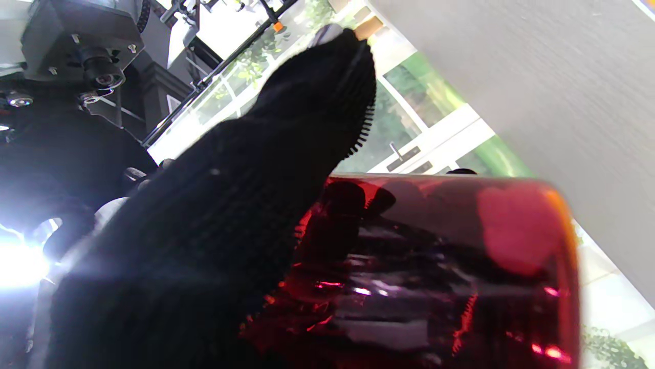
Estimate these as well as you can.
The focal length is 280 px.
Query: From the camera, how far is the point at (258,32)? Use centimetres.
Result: The depth is 93.7 centimetres.
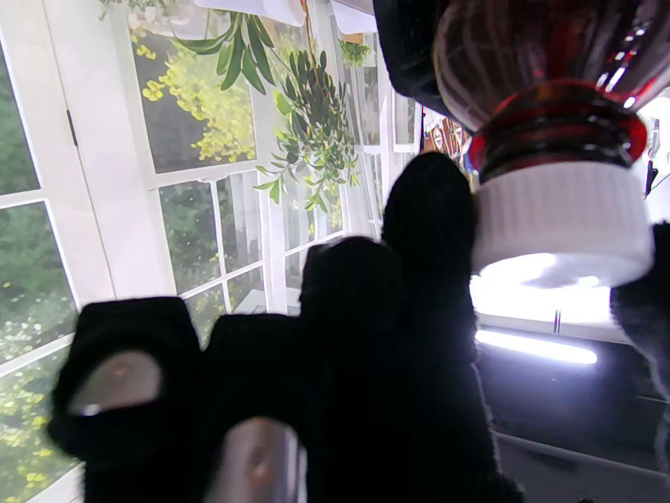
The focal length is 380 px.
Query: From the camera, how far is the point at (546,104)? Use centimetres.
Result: The depth is 10.6 centimetres.
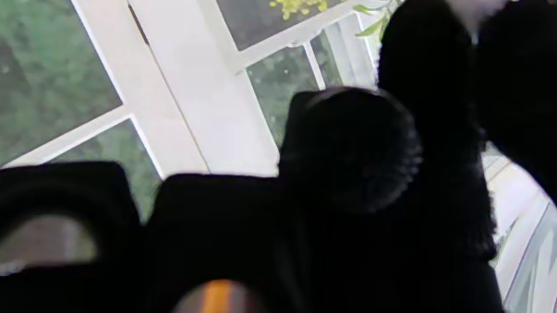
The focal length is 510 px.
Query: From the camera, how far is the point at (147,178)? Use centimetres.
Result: The depth is 46.4 centimetres.
